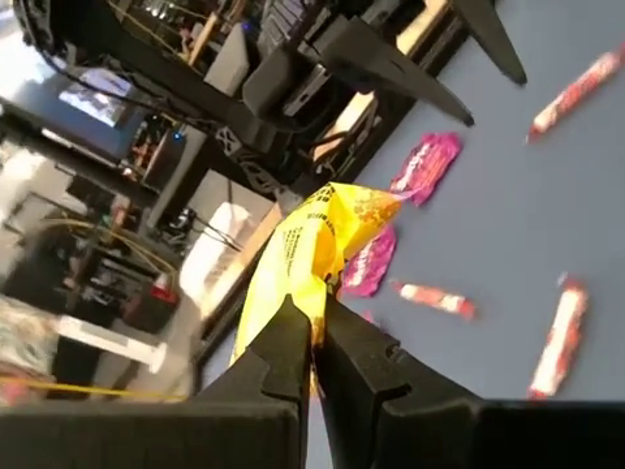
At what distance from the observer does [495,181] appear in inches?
14.51

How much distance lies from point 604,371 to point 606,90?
20.4 cm

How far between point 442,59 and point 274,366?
529mm

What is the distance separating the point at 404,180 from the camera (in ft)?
1.526

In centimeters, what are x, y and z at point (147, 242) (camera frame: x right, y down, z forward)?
(-184.8, 9.5, 459.6)

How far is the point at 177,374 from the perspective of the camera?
3385 millimetres

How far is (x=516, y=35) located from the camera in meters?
0.434

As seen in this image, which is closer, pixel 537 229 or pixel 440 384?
pixel 440 384

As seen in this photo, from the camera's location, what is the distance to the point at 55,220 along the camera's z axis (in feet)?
13.735

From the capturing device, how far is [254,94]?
0.239 meters

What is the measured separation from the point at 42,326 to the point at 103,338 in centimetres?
102.5

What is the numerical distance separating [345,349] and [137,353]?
424.7 cm

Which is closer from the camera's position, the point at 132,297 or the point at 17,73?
the point at 17,73

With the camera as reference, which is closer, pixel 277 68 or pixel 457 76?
pixel 277 68

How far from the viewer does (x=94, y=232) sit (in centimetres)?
428.1

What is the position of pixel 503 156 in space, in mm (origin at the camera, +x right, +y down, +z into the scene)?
(163, -66, 375)

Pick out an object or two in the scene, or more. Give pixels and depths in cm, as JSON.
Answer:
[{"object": "yellow packet", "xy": [309, 254], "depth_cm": 10.2}]

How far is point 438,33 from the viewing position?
0.539m
